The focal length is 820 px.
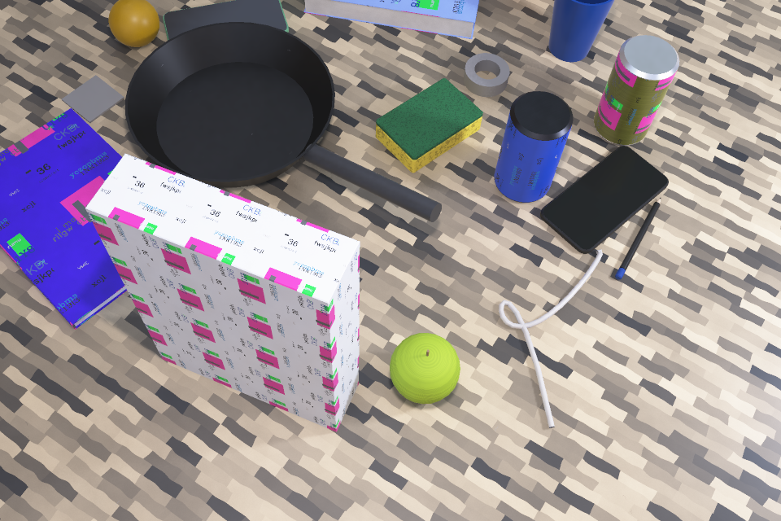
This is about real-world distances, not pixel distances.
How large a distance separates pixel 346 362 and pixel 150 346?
242 mm

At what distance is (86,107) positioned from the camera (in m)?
0.99

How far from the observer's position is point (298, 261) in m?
0.58

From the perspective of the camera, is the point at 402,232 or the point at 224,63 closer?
the point at 402,232

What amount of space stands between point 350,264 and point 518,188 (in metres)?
0.39

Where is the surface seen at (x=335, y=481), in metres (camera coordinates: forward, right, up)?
(0.779, -0.052, -0.209)

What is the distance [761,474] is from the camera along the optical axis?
2.615ft

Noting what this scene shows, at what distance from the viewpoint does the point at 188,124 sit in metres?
0.98

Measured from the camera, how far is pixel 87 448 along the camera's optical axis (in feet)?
2.58

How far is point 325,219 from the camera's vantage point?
925 mm

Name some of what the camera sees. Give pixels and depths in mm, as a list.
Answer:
- ball [134,22]: 996 mm
- pen [638,239]: 917 mm

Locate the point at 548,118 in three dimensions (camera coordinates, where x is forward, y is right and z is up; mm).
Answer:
(852, 164, 147)

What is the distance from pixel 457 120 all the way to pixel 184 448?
0.47 m

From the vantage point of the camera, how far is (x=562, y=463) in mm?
795

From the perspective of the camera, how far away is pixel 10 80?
1009mm

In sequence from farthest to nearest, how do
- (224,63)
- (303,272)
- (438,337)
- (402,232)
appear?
(224,63), (402,232), (438,337), (303,272)

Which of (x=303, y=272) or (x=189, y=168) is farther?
(x=189, y=168)

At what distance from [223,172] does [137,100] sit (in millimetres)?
134
